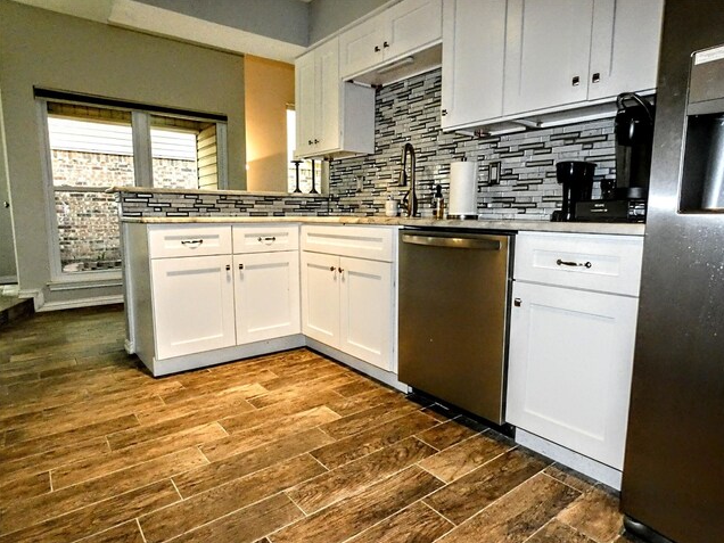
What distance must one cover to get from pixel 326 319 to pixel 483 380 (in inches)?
46.8

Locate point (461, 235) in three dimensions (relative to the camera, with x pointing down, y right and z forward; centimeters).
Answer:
(-15, 42, 184)

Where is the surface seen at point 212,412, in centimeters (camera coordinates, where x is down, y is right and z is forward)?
(66, -70, 207)

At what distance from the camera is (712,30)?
1.05m

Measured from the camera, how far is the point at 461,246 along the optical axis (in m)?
1.83

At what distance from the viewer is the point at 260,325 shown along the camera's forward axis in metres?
2.80

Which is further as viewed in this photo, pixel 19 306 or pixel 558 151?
pixel 19 306

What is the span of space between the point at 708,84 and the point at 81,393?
9.22 ft

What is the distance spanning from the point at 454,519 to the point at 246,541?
0.62 m

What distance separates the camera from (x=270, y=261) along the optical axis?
2.79 metres

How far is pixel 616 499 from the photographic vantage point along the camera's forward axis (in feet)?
4.75

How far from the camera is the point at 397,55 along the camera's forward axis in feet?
8.11

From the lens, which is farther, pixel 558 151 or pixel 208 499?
pixel 558 151

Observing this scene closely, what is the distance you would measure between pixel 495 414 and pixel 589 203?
2.93 ft

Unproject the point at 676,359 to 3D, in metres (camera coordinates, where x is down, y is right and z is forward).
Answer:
(0.23, 0.83, 1.15)

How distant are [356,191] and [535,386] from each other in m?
2.09

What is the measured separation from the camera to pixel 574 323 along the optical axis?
1518 mm

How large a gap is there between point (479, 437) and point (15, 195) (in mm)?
4466

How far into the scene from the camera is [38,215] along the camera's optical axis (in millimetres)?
4113

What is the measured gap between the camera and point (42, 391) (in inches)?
90.5

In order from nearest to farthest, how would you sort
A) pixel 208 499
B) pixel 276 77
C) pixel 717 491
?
pixel 717 491 < pixel 208 499 < pixel 276 77

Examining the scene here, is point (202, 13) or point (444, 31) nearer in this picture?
point (444, 31)

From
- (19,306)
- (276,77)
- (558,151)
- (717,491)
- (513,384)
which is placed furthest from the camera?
(276,77)
